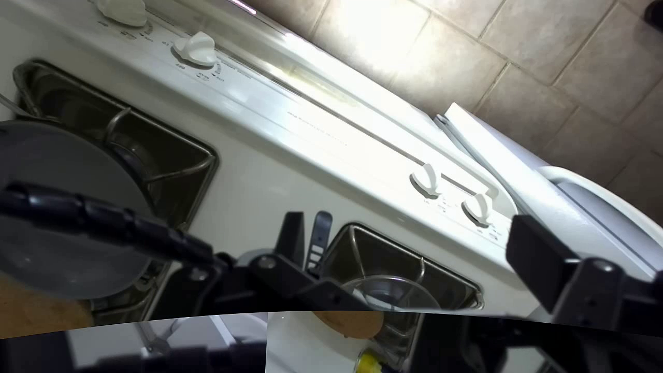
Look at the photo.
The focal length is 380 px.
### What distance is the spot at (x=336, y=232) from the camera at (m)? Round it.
Roughly 0.48 m.

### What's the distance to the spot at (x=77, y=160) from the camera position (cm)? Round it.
39 cm.

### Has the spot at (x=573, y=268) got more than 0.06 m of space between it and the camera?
Yes.

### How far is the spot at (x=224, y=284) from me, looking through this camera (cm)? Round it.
I'd estimate 11 cm.

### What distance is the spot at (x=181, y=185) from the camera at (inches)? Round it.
About 17 in.

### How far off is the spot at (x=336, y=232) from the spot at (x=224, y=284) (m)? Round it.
It's about 0.37 m.

